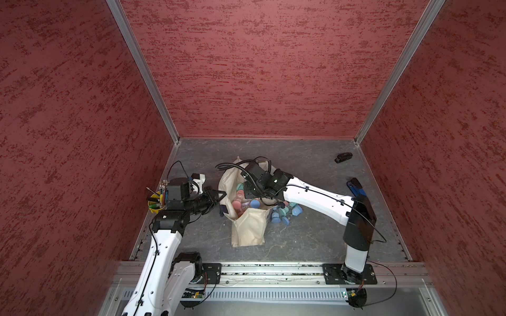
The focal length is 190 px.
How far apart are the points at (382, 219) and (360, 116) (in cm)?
58.3
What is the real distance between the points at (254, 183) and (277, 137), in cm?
70.9
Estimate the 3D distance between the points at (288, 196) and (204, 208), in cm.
30.0
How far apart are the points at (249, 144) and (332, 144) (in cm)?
52.8
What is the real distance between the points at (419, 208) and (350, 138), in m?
0.567
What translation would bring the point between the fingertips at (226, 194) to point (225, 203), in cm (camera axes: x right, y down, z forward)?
0.2, 2.9, -1.6
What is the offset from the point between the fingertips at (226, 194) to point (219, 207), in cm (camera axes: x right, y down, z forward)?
-1.6, 3.9, -4.9
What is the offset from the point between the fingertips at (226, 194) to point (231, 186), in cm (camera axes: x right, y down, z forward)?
0.8, -2.2, 8.1
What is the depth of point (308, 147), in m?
1.196
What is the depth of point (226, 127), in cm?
119.6
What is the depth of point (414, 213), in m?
0.822
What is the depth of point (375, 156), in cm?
110.3
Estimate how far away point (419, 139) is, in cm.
80.5
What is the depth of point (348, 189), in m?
1.008
